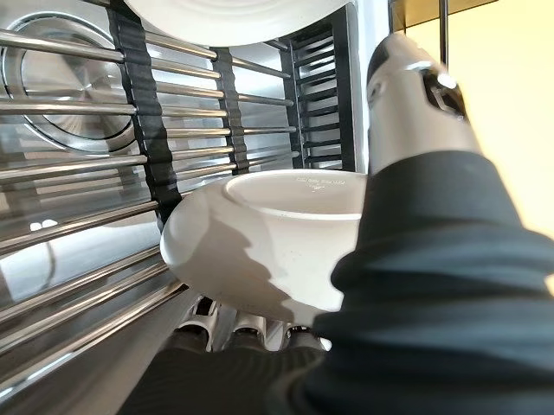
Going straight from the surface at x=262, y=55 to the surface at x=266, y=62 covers 0.009 m.
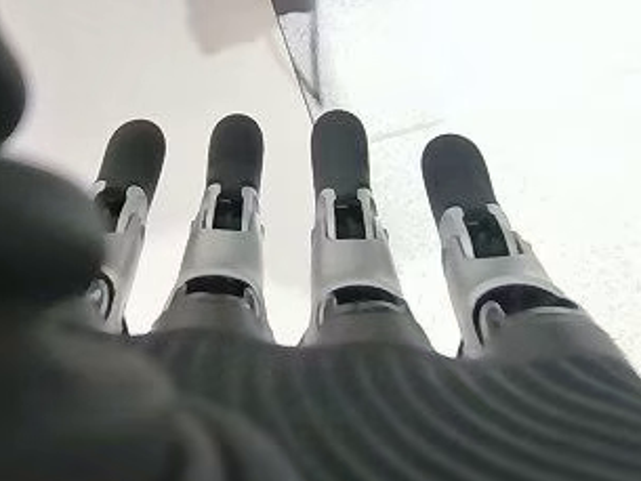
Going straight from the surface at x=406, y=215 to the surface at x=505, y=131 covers 0.121 m.
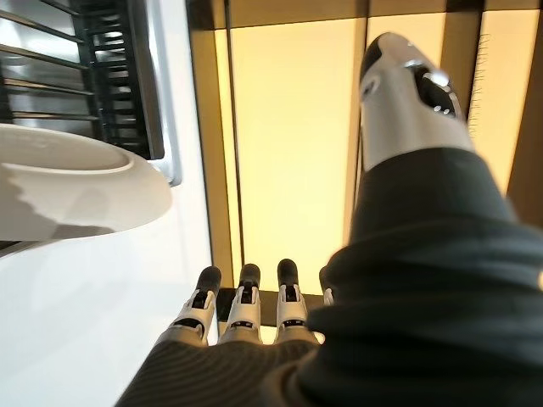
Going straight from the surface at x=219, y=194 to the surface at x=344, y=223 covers 0.239 m.
